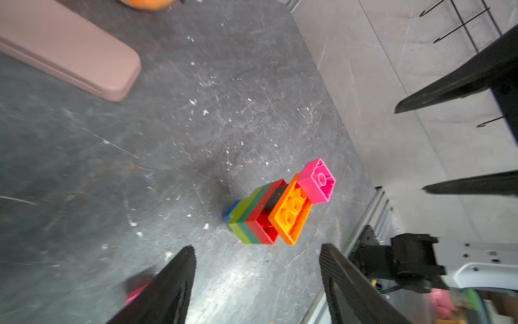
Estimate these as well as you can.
In the gripper's forward direction, the gap from the tips to the orange lego brick at pixel (288, 215) measures 7 cm.
Aligning the TCP with the pink lego brick at pixel (317, 181) requires a shift to the right.
The approach depth from the fingertips to the pink lego brick at pixel (317, 181) is about 9 cm.
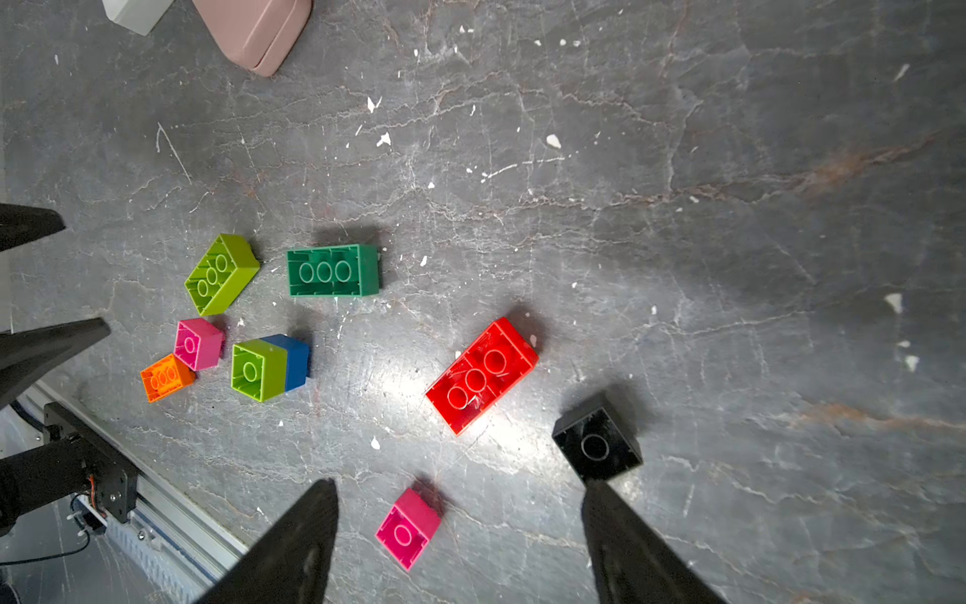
In the gripper's forward direction, the gap from the tips to the pink brick at pixel (199, 338) measures 18 cm.
Aligning the TCP with the pink brick at pixel (199, 338) requires a shift to the left.
The approach depth from the fingertips to the longer lime green oblong brick at pixel (226, 269) is about 19 cm.
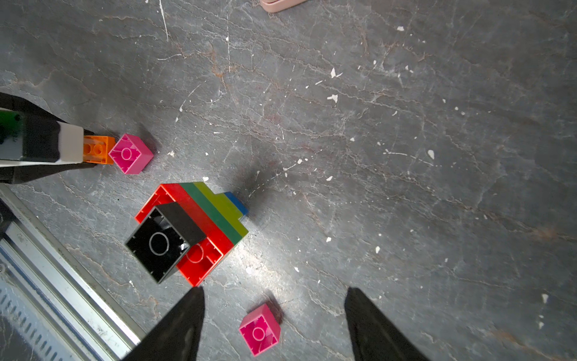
In the gripper's forward direction, the gap from the tips to the pink brick at pixel (259, 328) measures 6 cm.
Aligning the TCP with the pink brick at pixel (259, 328) requires a shift to the left.
The approach depth from the fingertips to the red block at pixel (207, 253) is about 4 cm.
